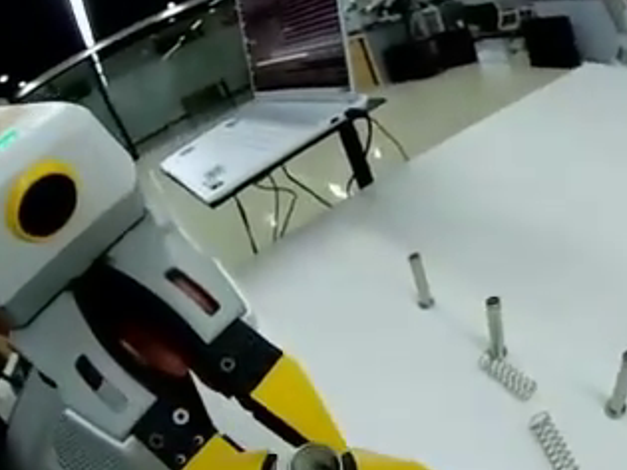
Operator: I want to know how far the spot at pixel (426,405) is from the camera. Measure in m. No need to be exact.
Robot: About 0.30 m from the camera.
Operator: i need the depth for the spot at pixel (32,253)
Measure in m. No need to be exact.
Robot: About 0.11 m from the camera.
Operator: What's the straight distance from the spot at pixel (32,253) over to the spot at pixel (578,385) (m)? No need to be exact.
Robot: approx 0.34 m
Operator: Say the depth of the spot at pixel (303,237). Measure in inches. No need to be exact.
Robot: Approximately 24 in.
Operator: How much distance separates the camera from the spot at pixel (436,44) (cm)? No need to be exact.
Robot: It's 459 cm away.
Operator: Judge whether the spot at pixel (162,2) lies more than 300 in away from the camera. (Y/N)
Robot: N
